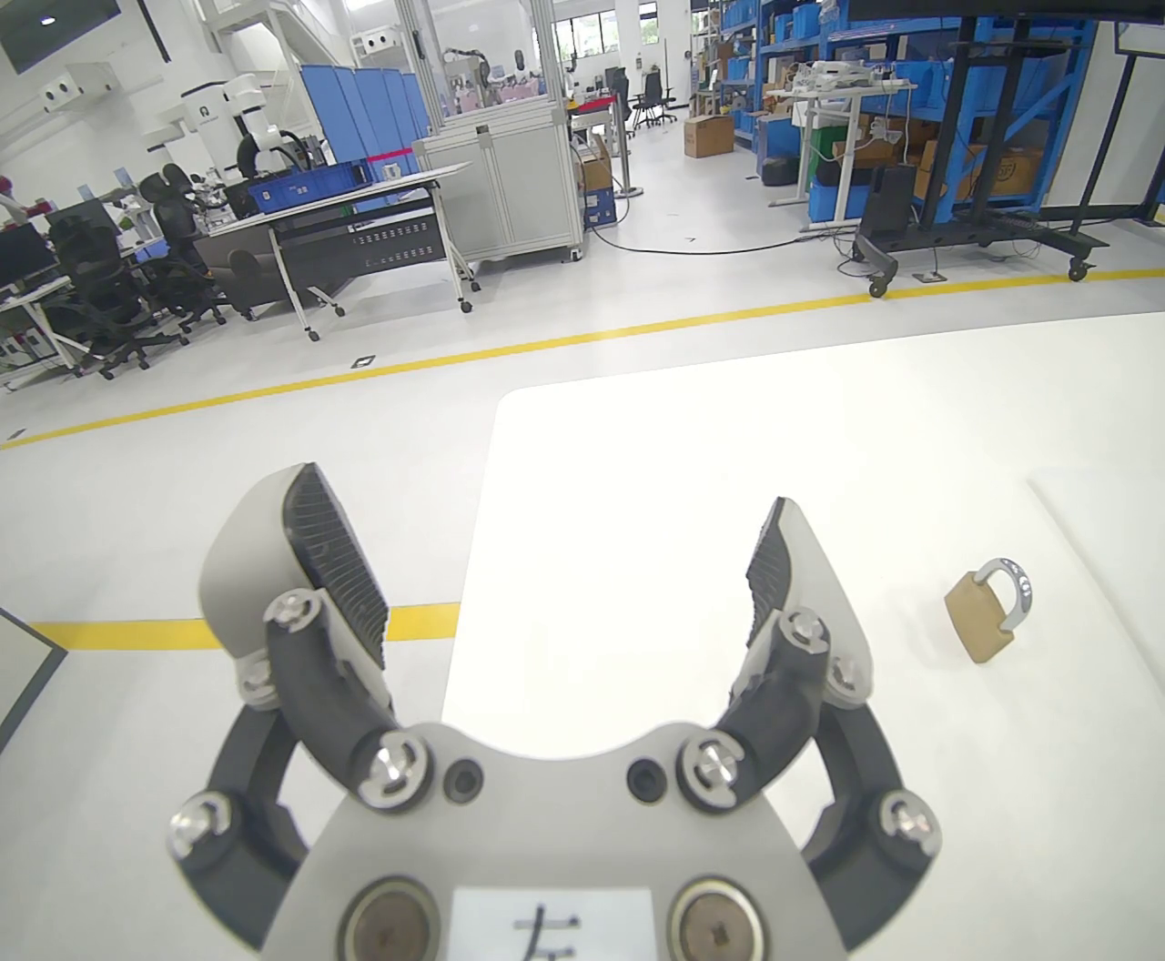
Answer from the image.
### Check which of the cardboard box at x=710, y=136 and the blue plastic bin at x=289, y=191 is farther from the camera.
cardboard box

